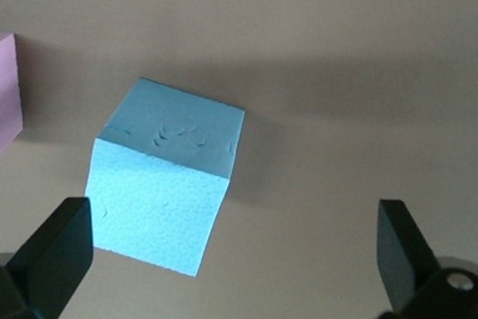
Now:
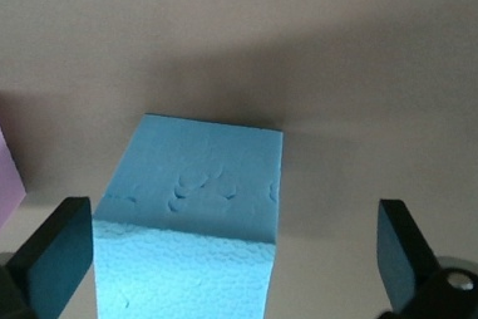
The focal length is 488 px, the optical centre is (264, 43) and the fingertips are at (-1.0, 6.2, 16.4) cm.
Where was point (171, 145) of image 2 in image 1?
[158, 102]
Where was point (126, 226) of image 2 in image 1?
[121, 148]
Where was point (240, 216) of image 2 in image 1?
[205, 158]
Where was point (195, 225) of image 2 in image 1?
[172, 157]
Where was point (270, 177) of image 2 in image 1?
[231, 138]
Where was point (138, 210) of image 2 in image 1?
[131, 140]
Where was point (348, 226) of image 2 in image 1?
[283, 198]
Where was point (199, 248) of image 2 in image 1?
[172, 174]
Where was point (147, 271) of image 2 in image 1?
[128, 188]
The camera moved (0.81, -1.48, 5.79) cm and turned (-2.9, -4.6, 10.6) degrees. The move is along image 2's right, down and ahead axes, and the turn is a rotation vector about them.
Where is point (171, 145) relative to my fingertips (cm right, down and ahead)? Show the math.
Same point in image 1: (158, 102)
Lens distortion: small
Corrected for the turn = (158, 102) rotated by (2.9, 4.6, -10.6) degrees = (209, 91)
Disparity in y = 91 - 145 = -54 px
Pixels from centre = 91 - 43 = 48 px
Depth = (focal length * move down - pixels from centre * move ahead) / disparity = (488 * (-1.48) - 48 * 5.79) / (-54) = (-722.24 - 277.92) / (-54) = -1000.16 / (-54) = 18.5 cm
Right of the camera = (x - centre x) * depth / focal length = (171 - 264) * 18.5 / 488 = -3.5 cm
Down from the camera = (y - centre y) * depth / focal length = (145 - 43) * 18.5 / 488 = 3.9 cm
Offset = (right, down, depth) - fingertips = (-3.5, 3.9, 18.5) - (-1.0, 6.2, 16.4) = (-2.5, -2.3, 2.1) cm
Would the fingertips close on that exact spot? no
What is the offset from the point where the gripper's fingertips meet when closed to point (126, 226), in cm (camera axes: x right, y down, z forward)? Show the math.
Same point in image 1: (121, 148)
Lens distortion: small
Corrected for the turn = (121, 148) rotated by (2.9, 4.6, -10.6) degrees = (182, 141)
Disparity in y = 141 - 226 = -85 px
Pixels from centre = 141 - 43 = 98 px
Depth = (focal length * move down - pixels from centre * move ahead) / disparity = (488 * (-1.48) - 98 * 5.79) / (-85) = (-722.24 - 567.42) / (-85) = -1289.66 / (-85) = 15.2 cm
Right of the camera = (x - centre x) * depth / focal length = (126 - 264) * 15.2 / 488 = -4.3 cm
Down from the camera = (y - centre y) * depth / focal length = (226 - 43) * 15.2 / 488 = 5.7 cm
Offset = (right, down, depth) - fingertips = (-4.3, 5.7, 15.2) - (-1.0, 6.2, 16.4) = (-3.3, -0.5, -1.2) cm
Would the fingertips close on that exact spot? maybe
